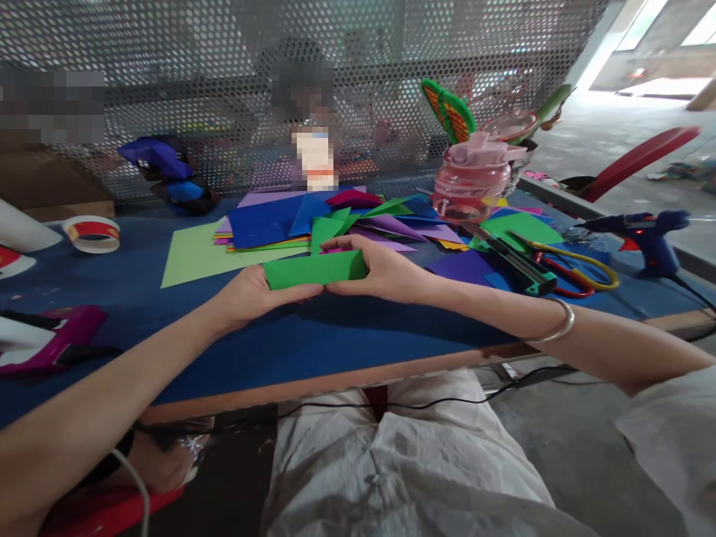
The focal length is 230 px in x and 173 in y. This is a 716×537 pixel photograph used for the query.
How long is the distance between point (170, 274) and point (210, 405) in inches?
10.64

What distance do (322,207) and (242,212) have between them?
0.600 ft

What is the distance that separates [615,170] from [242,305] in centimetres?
142.4

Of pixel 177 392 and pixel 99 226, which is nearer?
pixel 177 392

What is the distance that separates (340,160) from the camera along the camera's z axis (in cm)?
63.9

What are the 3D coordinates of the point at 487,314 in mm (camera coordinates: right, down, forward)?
(120, 57, 216)

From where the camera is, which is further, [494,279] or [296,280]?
[494,279]

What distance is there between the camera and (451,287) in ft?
0.712

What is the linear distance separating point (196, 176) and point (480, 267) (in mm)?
604

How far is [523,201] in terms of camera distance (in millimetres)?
487

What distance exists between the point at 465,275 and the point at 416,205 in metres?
0.213

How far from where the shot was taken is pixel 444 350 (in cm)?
25.2

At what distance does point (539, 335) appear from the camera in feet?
0.691

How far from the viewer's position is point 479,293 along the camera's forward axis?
215 millimetres

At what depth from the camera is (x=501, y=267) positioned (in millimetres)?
334

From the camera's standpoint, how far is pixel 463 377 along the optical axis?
19.15 inches

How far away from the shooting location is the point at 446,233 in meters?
0.391

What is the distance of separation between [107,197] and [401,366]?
736 mm

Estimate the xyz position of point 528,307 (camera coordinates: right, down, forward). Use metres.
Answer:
(0.149, 0.045, 0.205)

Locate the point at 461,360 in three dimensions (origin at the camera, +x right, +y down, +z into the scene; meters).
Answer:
(0.107, 0.126, 0.242)

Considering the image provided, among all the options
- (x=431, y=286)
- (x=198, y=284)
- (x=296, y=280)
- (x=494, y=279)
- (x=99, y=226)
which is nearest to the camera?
(x=431, y=286)

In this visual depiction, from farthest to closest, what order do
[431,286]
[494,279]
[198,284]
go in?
[198,284], [494,279], [431,286]

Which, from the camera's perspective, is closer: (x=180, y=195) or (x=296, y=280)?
(x=296, y=280)
